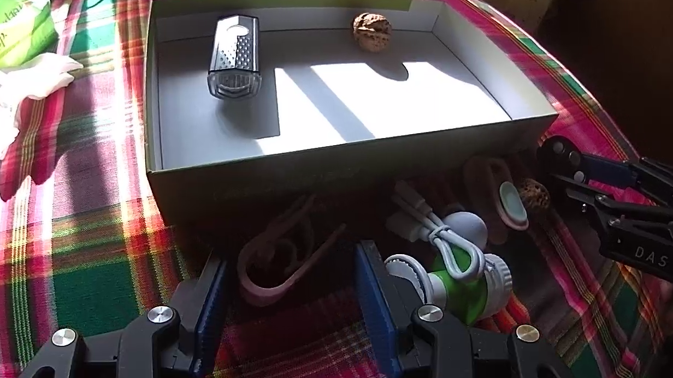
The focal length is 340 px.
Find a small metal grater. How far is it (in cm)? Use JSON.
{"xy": [234, 69], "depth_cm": 16.3}
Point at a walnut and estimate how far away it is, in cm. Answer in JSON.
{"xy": [371, 30], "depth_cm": 21.4}
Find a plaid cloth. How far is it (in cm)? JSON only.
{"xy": [62, 237], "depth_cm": 12.0}
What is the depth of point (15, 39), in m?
0.16
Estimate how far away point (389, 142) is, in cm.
13.1
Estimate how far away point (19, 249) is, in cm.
11.1
